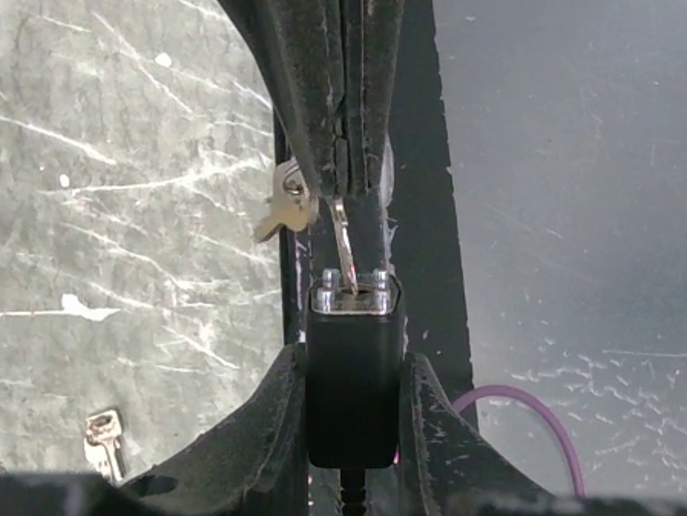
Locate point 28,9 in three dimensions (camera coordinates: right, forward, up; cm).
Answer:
(-20.7, 45.8, 16.3)

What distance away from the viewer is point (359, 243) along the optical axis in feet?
0.42

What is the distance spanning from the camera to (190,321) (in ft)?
1.41

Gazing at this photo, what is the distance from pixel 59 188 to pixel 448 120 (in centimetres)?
27.1

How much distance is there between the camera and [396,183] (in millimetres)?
473

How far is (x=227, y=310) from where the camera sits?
435 millimetres

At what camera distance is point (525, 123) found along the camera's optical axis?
50.7 cm

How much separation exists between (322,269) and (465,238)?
0.35 metres

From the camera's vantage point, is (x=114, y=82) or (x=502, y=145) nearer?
(x=114, y=82)

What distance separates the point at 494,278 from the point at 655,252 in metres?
0.14

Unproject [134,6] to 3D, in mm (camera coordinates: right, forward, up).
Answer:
(-143, 473, 172)

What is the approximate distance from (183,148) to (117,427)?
0.18 metres

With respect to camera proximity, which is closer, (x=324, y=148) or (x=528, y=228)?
(x=324, y=148)

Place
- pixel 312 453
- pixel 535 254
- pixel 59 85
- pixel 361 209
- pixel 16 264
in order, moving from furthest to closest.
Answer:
pixel 535 254, pixel 59 85, pixel 16 264, pixel 361 209, pixel 312 453

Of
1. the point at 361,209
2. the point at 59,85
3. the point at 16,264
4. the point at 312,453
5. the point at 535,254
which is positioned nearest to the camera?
the point at 312,453

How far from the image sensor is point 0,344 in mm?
405

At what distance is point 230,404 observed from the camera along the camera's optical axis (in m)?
0.42

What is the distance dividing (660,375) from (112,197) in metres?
0.41

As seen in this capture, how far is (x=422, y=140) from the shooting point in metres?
0.49

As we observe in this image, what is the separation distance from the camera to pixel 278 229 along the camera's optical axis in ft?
1.49

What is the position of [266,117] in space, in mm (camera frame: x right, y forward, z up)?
(-53, 472, 97)

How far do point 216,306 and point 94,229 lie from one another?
9.0cm
